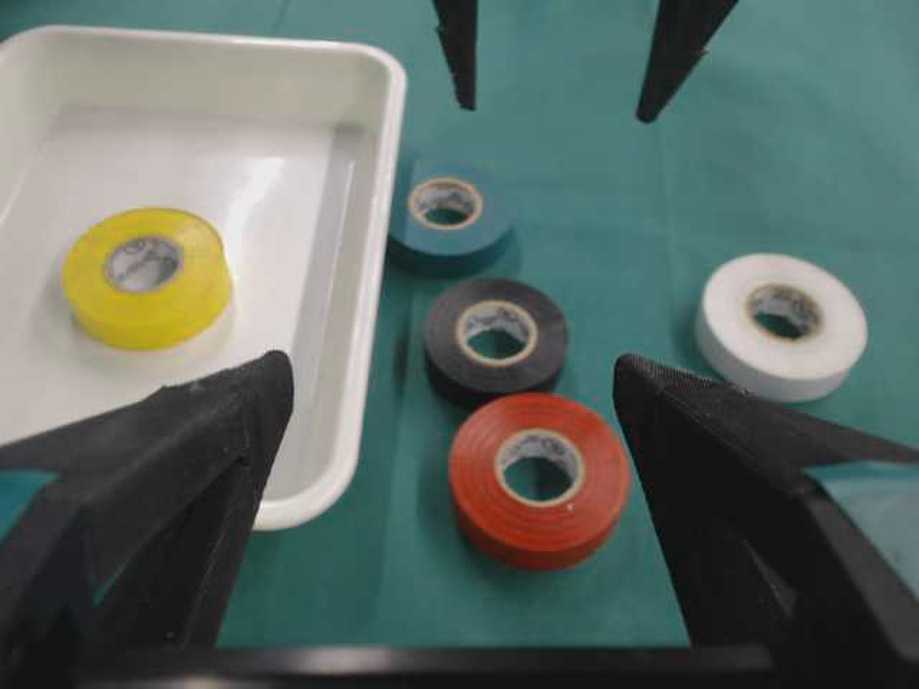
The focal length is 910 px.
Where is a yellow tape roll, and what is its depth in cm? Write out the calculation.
Location: (145, 276)
Endpoints: (67, 299), (225, 259)
Span in the image = √((225 − 67)² + (299 − 259)²) = 163 px
True span ≈ 7.2 cm
Distance from the camera = focal length × true span / span in the image = 910 × 7.2 / 163 = 40.2 cm
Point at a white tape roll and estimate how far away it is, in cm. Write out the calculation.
Location: (780, 326)
Endpoints: (705, 289), (853, 363)
Span in the image = √((853 − 705)² + (363 − 289)²) = 165 px
True span ≈ 7.4 cm
Distance from the camera = focal length × true span / span in the image = 910 × 7.4 / 165 = 40.8 cm
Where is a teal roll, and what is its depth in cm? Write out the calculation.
Location: (454, 230)
Endpoints: (404, 208), (508, 237)
Span in the image = √((508 − 404)² + (237 − 208)²) = 108 px
True span ≈ 5.5 cm
Distance from the camera = focal length × true span / span in the image = 910 × 5.5 / 108 = 46.3 cm
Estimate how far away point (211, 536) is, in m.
0.14
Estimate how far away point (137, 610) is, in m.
0.13
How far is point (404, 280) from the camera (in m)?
0.46
